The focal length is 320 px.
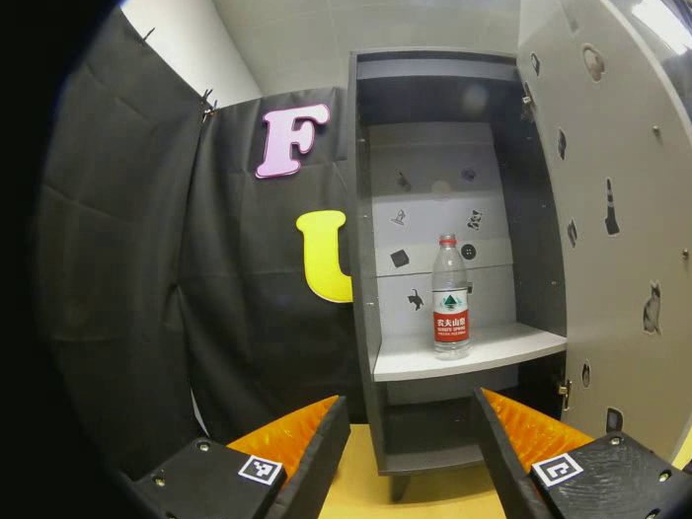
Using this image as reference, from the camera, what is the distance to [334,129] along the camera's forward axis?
1030mm

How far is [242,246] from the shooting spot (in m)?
0.997

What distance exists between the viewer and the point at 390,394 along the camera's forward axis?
755mm

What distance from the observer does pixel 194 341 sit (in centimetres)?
100.4

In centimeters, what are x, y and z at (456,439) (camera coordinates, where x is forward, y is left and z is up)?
(52.8, -20.7, -43.5)

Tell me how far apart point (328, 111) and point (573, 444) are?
1.180m

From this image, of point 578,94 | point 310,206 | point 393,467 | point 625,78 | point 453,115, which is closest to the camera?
point 625,78

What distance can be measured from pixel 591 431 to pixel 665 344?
0.235 m

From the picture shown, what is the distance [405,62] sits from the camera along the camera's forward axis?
0.487 m

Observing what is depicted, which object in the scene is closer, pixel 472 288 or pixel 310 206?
pixel 472 288

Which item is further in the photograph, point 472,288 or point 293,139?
point 293,139

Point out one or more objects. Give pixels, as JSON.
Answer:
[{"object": "square black-and-white marker", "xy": [261, 469]}]

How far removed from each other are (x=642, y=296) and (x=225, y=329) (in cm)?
107.6

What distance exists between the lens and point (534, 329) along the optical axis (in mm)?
557

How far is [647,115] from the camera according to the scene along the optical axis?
182 mm

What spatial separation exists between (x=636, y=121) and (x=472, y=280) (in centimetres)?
56.4

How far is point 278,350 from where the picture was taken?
95.2 cm

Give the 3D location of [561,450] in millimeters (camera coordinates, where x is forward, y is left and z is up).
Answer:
(75, -73, -84)
